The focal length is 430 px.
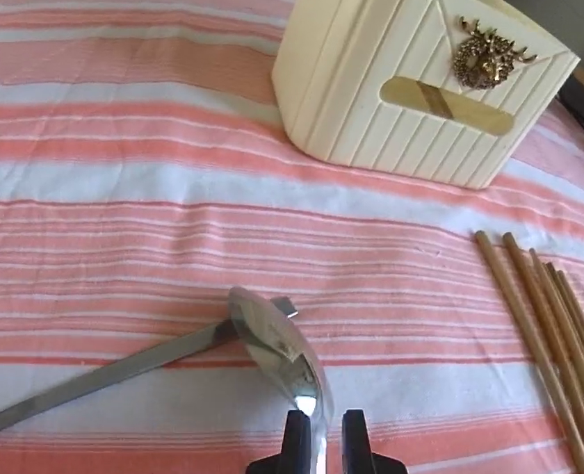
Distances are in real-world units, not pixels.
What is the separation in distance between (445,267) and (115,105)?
0.703 ft

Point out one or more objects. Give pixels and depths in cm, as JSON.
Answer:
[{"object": "steel spoon", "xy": [282, 344], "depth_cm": 14.9}, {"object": "cream utensil holder", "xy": [418, 83], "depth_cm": 22.1}]

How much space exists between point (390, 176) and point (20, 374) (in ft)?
0.76

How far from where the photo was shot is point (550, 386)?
0.610ft

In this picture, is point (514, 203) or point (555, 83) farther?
point (514, 203)

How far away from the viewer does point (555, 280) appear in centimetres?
24.9

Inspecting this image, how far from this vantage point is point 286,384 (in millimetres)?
145

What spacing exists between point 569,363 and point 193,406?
0.21 metres

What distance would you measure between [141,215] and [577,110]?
67.6 cm

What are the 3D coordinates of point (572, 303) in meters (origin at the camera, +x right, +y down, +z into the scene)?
(0.185, 0.037, 0.238)

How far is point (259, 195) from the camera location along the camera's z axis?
219 mm

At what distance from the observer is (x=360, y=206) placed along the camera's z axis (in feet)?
0.78

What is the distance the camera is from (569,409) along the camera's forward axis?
183 mm

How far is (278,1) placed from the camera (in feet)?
1.54

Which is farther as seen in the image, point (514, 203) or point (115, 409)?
point (514, 203)

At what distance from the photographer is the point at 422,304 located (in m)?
0.20

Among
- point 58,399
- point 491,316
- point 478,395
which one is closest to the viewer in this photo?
point 58,399

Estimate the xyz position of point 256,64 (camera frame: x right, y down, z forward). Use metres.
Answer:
(-0.029, -0.138, 0.322)
